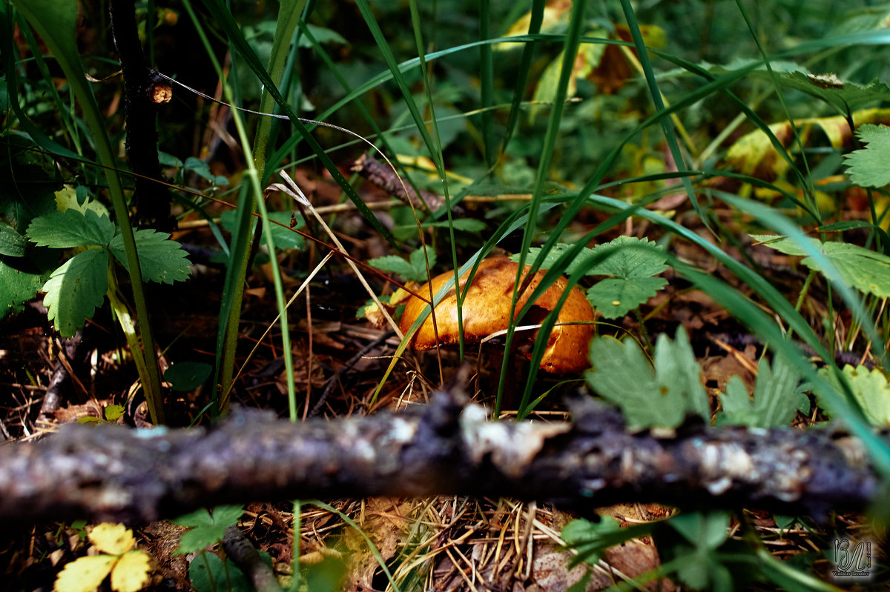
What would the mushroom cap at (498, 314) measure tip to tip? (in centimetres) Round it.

8 cm.

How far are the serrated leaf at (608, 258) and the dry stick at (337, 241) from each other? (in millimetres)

121 mm.

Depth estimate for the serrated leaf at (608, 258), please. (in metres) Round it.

0.26 m.

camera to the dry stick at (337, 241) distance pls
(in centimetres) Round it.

28 cm.

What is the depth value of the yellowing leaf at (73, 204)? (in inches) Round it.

12 in.

